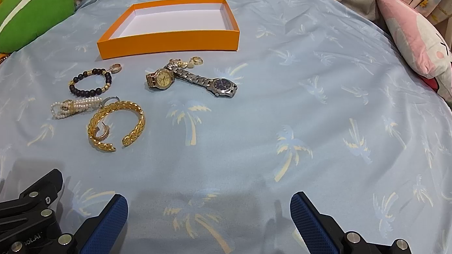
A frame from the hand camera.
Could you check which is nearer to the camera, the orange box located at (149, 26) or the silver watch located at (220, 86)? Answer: The silver watch
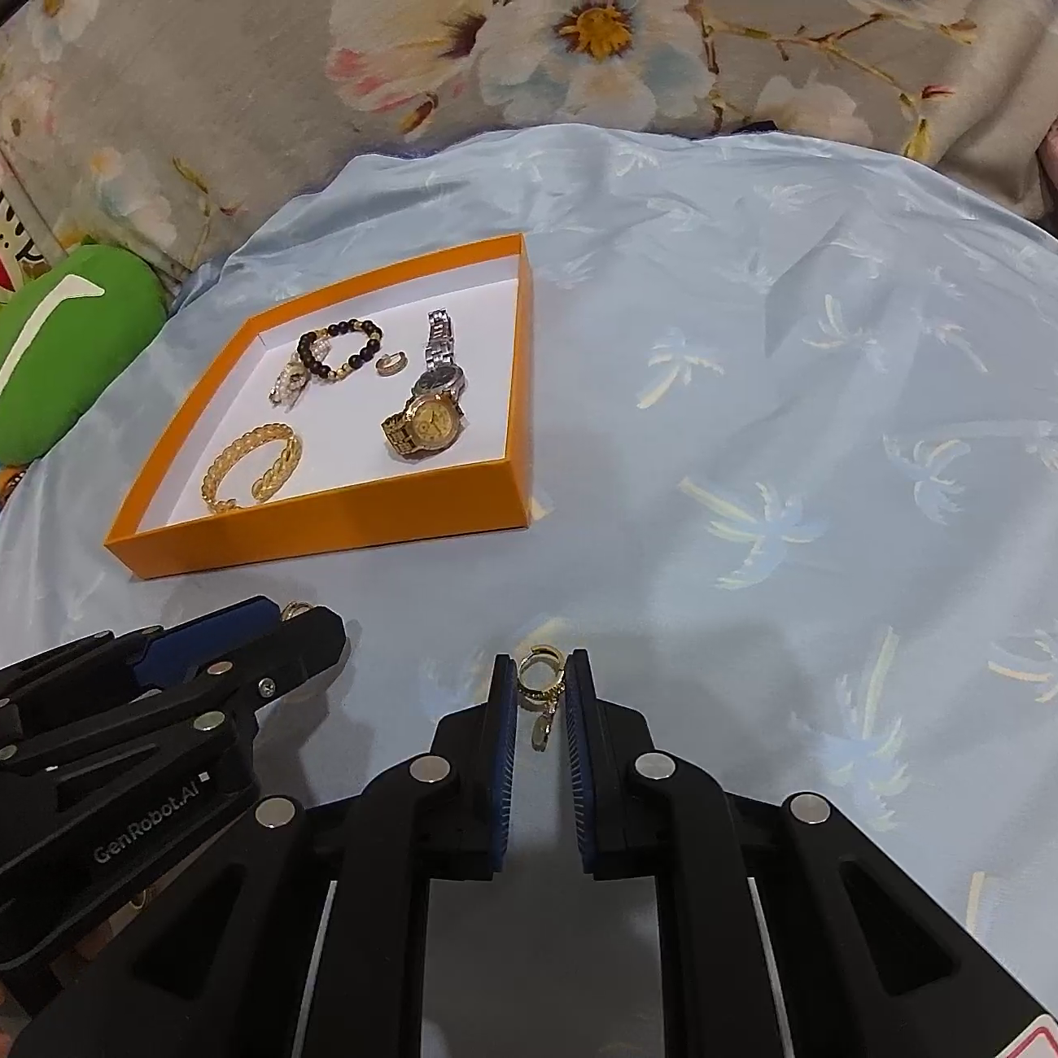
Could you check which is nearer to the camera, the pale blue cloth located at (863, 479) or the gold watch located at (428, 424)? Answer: The pale blue cloth
